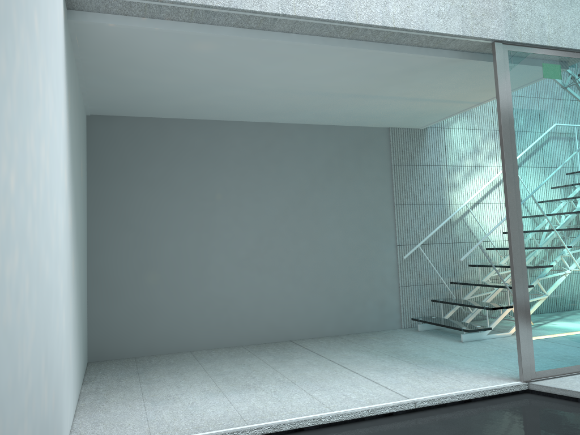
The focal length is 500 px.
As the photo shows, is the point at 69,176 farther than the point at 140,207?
No

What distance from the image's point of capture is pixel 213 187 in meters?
4.44

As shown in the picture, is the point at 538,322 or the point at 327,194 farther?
the point at 327,194

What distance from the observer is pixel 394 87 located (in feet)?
12.4

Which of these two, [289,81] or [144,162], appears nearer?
[289,81]

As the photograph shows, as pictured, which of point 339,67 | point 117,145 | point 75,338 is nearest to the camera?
point 75,338

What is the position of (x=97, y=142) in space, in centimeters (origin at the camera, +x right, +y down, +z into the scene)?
(-160, -48, 416)

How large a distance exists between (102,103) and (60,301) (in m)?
2.22

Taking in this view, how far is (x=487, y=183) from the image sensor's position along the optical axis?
17.3 feet

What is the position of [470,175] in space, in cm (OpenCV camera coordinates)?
(192, -26, 535)

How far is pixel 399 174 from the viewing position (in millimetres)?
5065

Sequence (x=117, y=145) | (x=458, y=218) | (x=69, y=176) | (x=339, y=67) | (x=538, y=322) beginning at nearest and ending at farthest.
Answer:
(x=69, y=176) → (x=538, y=322) → (x=339, y=67) → (x=117, y=145) → (x=458, y=218)

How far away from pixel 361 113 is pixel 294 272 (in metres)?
1.57

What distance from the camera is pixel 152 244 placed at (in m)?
4.22

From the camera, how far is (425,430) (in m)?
2.39

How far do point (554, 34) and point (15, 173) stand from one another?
329 cm

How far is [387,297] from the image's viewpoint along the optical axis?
4.89 m

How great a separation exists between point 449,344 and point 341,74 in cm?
232

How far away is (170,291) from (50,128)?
265 cm

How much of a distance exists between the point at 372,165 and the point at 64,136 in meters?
3.28

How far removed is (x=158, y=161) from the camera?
431 centimetres

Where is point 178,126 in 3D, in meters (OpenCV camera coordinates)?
(-0.98, -0.64, 4.39)

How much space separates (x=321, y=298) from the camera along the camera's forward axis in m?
4.66
